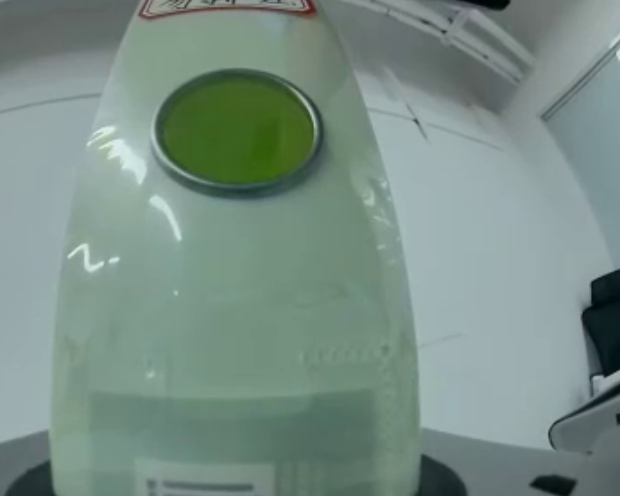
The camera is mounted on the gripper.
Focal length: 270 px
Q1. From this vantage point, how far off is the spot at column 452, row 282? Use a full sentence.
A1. Looking through the camera, the spot at column 452, row 282 is about 1.020 m away.

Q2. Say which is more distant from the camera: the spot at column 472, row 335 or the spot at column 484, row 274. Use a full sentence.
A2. Of the spot at column 472, row 335 and the spot at column 484, row 274, the more remote from the camera is the spot at column 484, row 274.

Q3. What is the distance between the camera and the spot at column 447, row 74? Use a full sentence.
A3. The camera sees the spot at column 447, row 74 at a depth of 2.166 m.

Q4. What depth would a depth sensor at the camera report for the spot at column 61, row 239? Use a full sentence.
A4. The image puts the spot at column 61, row 239 at a depth of 0.545 m.

